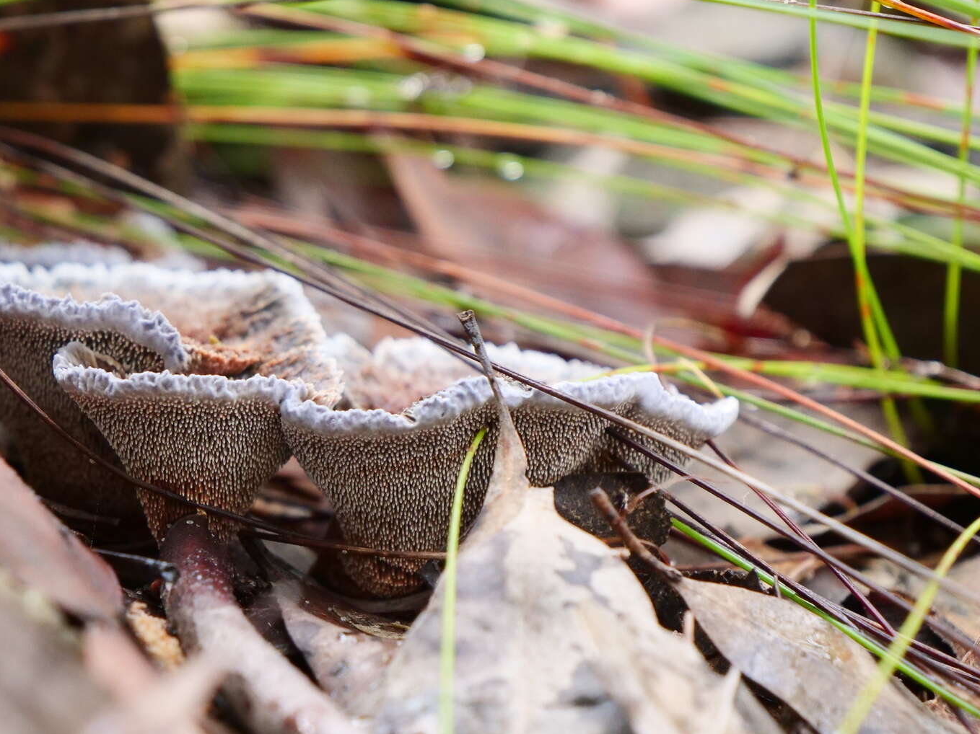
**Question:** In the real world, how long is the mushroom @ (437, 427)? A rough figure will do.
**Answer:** 6 cm.

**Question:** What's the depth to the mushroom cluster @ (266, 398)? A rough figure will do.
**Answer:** 18 cm.

